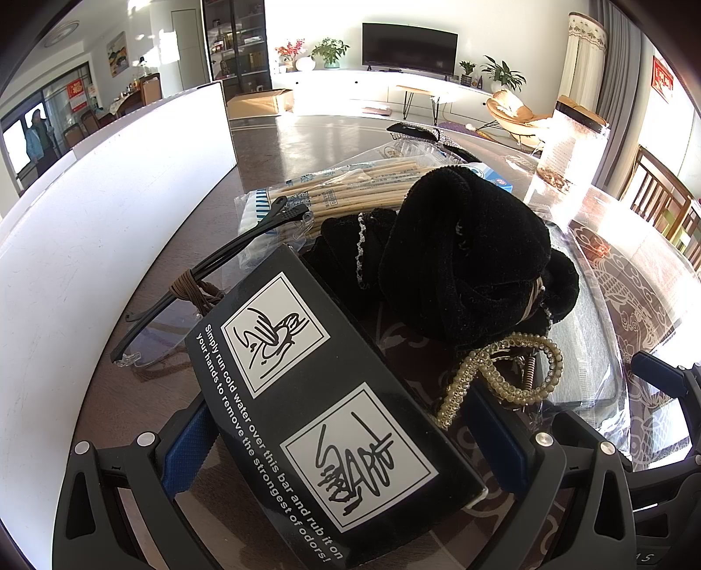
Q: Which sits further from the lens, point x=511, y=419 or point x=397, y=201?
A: Point x=397, y=201
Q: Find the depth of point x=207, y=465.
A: Approx. 8.9 centimetres
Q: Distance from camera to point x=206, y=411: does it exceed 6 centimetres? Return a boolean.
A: True
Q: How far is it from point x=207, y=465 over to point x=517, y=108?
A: Approx. 188.0 centimetres
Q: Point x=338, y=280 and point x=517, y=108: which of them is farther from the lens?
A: Point x=517, y=108
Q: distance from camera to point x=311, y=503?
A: Approx. 5.5 centimetres
